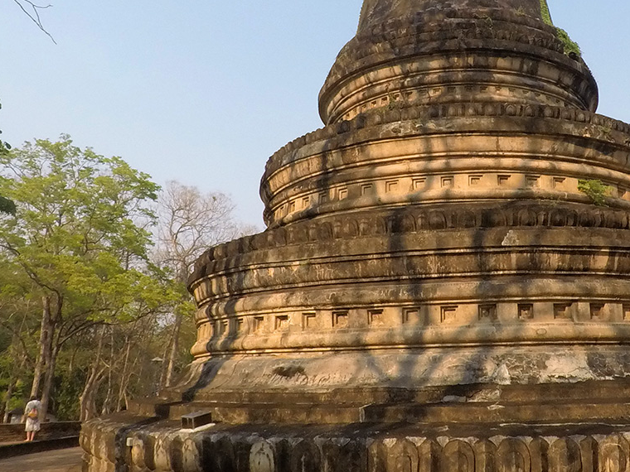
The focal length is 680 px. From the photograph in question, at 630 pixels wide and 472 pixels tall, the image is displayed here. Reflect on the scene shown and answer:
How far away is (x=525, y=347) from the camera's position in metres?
7.63

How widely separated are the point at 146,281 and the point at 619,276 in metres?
23.1

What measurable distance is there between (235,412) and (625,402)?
4.06 metres

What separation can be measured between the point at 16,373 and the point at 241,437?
117 feet

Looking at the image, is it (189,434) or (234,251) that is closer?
(189,434)

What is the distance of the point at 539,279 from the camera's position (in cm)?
783

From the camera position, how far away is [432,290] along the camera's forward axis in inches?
319

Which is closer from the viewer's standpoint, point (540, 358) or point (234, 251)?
point (540, 358)

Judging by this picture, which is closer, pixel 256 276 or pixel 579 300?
pixel 579 300

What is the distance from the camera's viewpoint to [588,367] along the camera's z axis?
743cm

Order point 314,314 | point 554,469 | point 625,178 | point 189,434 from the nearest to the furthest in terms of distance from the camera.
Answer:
1. point 554,469
2. point 189,434
3. point 314,314
4. point 625,178

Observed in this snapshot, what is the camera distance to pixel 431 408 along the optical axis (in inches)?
265

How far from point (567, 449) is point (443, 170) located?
529 centimetres

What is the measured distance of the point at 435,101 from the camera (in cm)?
1087

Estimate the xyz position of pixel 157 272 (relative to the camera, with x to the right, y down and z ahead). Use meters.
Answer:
(-6.45, 1.40, 30.69)

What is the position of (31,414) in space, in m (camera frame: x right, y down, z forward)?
(-6.84, 4.32, 18.89)

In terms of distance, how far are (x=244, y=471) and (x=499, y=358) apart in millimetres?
2894

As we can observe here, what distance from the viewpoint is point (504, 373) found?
7.39 metres

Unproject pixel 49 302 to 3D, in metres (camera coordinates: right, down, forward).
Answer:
(-10.17, 2.45, 29.25)

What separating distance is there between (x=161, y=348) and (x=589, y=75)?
131 feet

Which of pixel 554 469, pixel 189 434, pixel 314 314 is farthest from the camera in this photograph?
pixel 314 314

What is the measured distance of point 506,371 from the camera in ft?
24.3

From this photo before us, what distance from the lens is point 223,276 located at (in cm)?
1004
